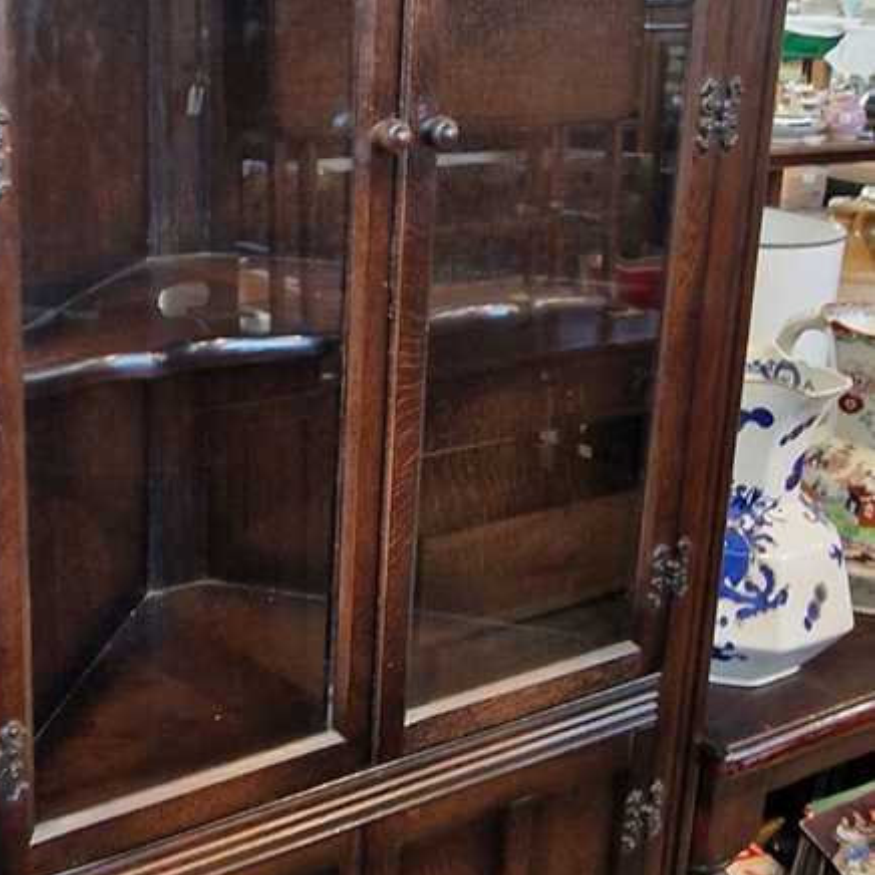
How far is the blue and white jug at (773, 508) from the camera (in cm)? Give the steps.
Edge pixels: (784, 346), (784, 675)
Actual span ≈ 34.7 cm
Apparent span = 675 − 346 = 329 px
Focal length ≈ 1450 px
Distance = focal length × actual span ÷ apparent span = 1450 × 34.7 ÷ 329 = 152.9 cm
